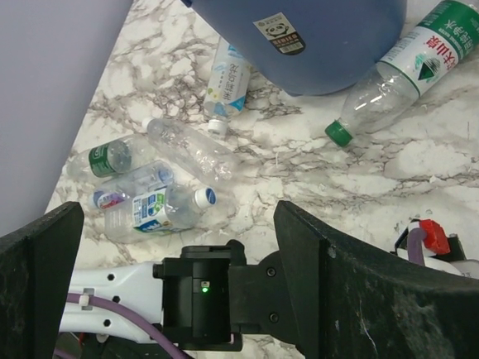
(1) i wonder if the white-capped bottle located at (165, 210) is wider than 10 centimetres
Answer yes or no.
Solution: no
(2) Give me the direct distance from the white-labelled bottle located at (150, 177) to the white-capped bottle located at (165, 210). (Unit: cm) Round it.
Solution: 9
